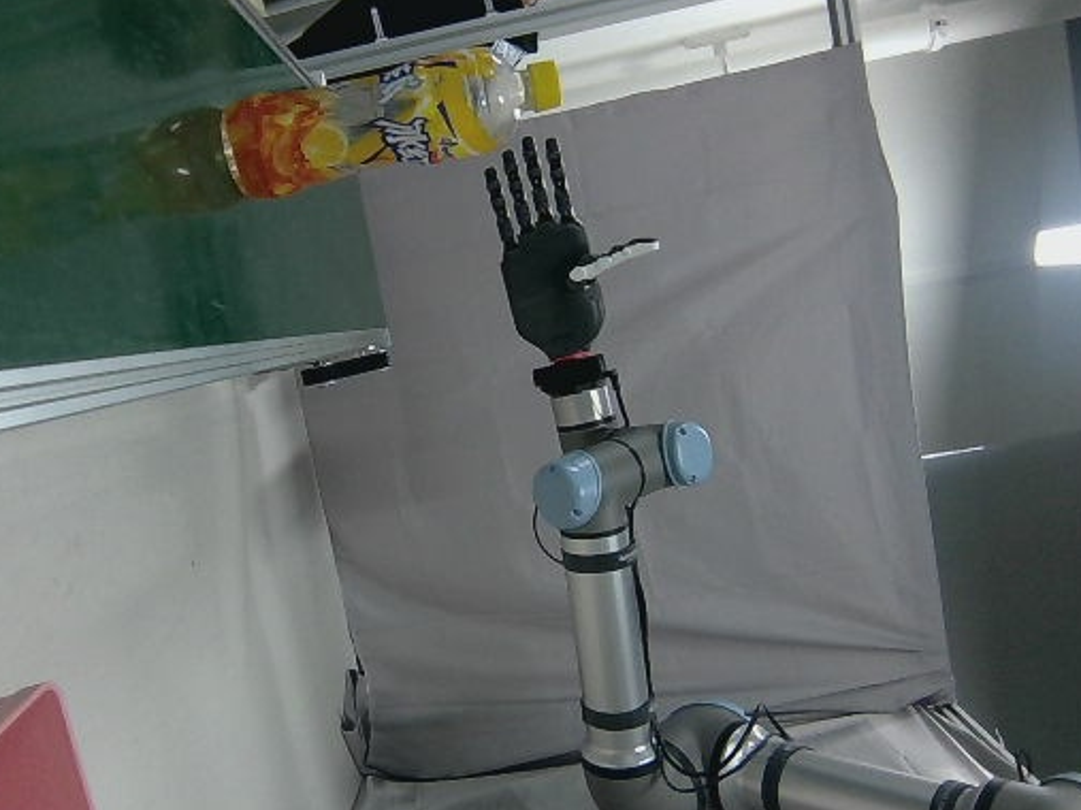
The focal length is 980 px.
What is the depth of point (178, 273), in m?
0.491
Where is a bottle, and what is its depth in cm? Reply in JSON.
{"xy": [436, 109], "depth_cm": 62.9}
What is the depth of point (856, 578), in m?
1.523
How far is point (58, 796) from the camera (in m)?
0.502
